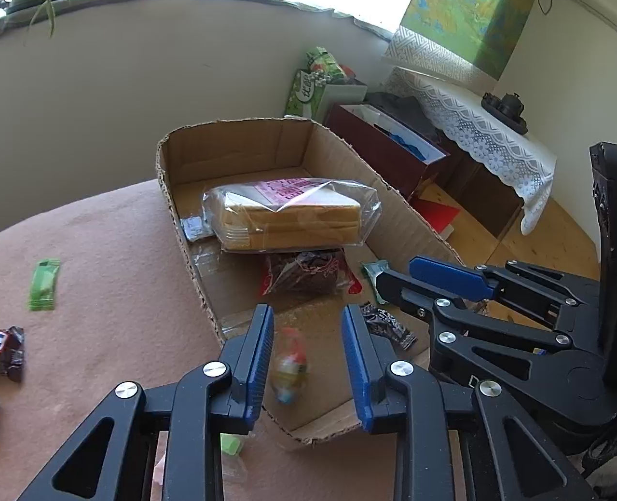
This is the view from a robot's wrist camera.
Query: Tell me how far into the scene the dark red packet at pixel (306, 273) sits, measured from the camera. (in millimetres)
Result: 208mm
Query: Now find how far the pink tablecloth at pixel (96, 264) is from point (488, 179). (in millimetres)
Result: 1394mm
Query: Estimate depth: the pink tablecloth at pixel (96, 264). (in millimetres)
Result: 192mm
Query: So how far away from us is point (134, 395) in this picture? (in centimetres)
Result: 6.2cm
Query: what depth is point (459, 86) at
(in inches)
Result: 49.4in
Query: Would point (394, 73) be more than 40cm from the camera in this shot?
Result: Yes
